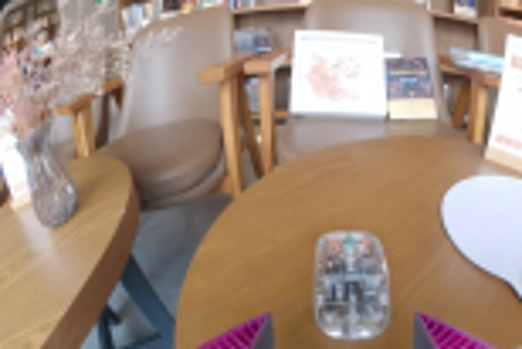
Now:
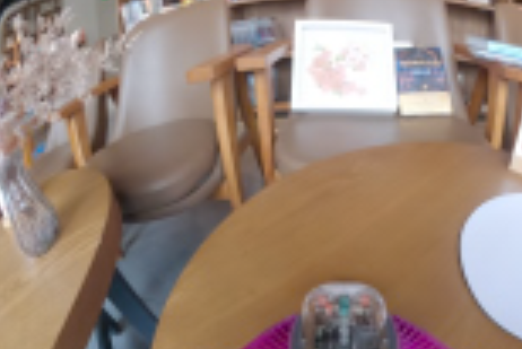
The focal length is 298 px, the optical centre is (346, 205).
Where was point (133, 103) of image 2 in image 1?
[138, 103]
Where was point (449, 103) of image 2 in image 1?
[433, 109]
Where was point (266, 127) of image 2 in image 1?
[268, 127]
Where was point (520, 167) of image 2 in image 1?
[494, 156]
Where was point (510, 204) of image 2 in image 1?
[484, 183]
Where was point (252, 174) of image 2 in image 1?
[248, 176]
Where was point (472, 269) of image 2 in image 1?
[452, 225]
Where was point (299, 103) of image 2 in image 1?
[298, 107]
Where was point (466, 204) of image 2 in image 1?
[446, 182]
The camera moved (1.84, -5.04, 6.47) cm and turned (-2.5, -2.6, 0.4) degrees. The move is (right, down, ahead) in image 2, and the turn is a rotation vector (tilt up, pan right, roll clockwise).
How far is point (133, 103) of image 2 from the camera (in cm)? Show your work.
In image 1: (138, 103)
Lens distortion: too large to triangulate
Estimated depth ~ 80.7 cm
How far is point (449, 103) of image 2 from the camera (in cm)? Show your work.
In image 1: (433, 109)
Lens distortion: too large to triangulate
Estimated depth ~ 79.2 cm
